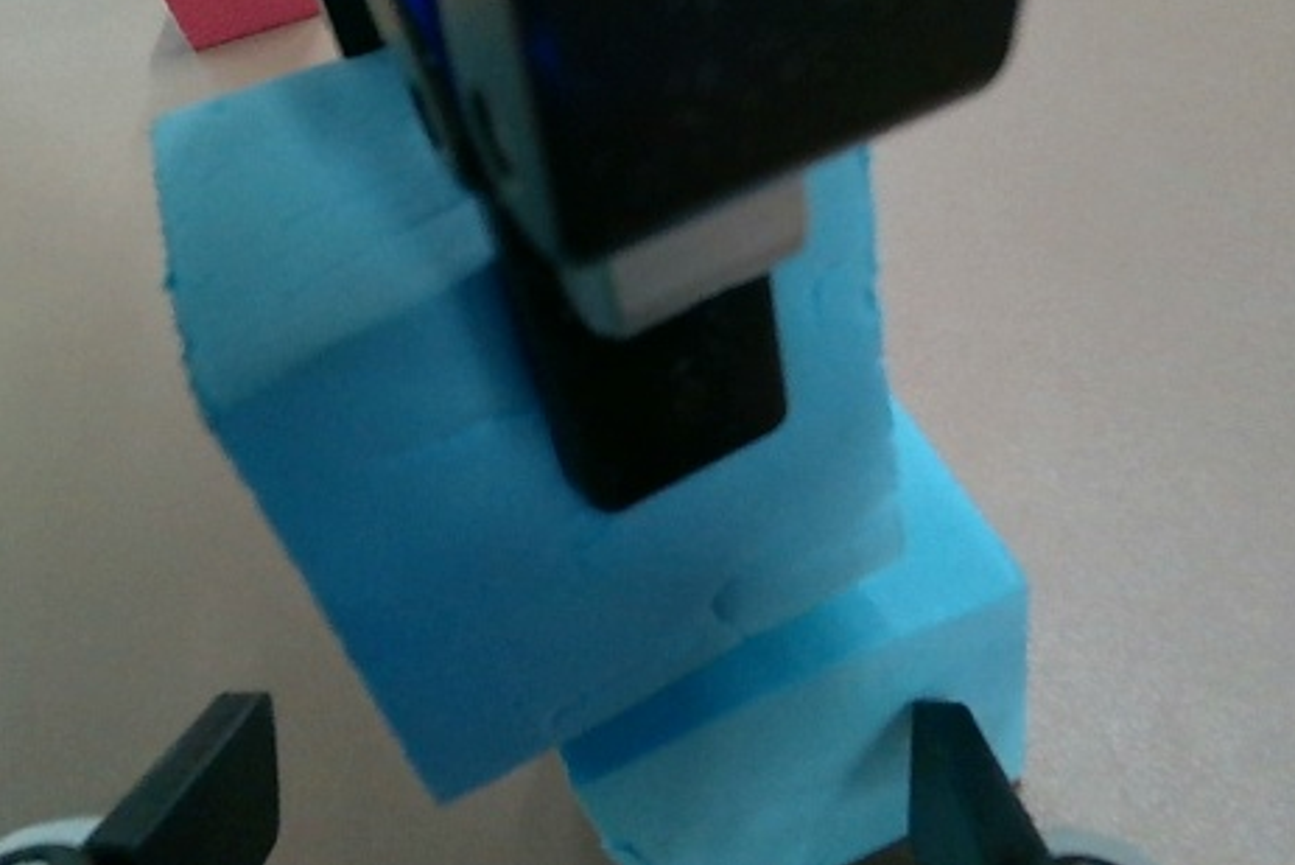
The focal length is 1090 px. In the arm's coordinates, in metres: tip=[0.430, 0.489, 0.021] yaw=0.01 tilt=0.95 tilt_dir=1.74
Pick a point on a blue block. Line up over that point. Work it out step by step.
Blue block: at (504, 611)
Going straight down, the gripper lands at: (604, 723)
Offset right in the image ≈ 0.007 m, after correcting for the viewing angle (in raw pixels, the point is left of the landing spot)
Offset up in the image ≈ -0.019 m, after correcting for the viewing angle (in raw pixels, the point is above the landing spot)
Image right, in the arm's axes = (cos(yaw), sin(yaw)) = (cos(0.01), sin(0.01)) = (1.000, 0.010)
Image up, in the arm's axes = (-sin(yaw), cos(yaw)) = (-0.010, 1.000)
Move = offset right · image right + offset up · image up = 0.007 · (1.000, 0.010) + (-0.019) · (-0.010, 1.000) = (0.007, -0.019) m
New position = tip + move = (0.430, 0.489) + (0.007, -0.019) = (0.437, 0.470) m
Length of the move = √(0.007² + (-0.019)²) = 0.02025 m
Lined up before the move (within 0.02 m)? 0.02025 ≥ 0.02, so no
